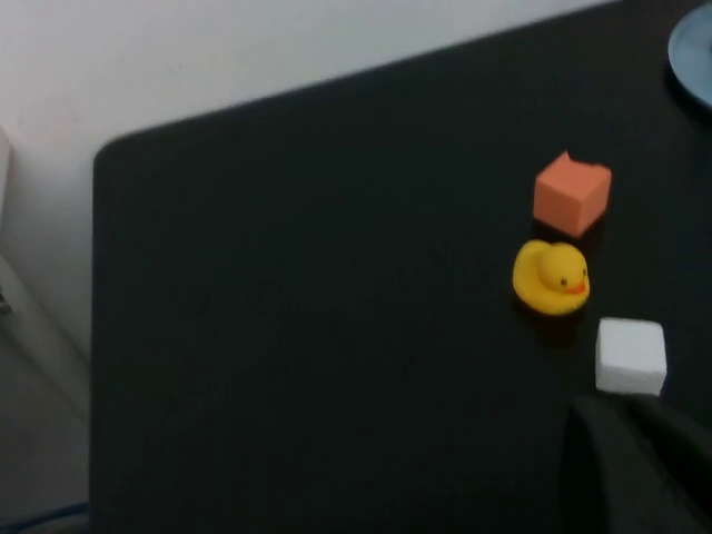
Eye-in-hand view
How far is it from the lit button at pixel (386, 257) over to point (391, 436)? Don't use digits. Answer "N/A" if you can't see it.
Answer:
N/A
How far back from the lens is the white cube? Don't use digits. Answer "N/A" if you can't see it.
Answer:
thirty-nine centimetres
Estimate the distance between the camera and point (79, 304). Don't use digits.
Answer:
seventy-eight centimetres
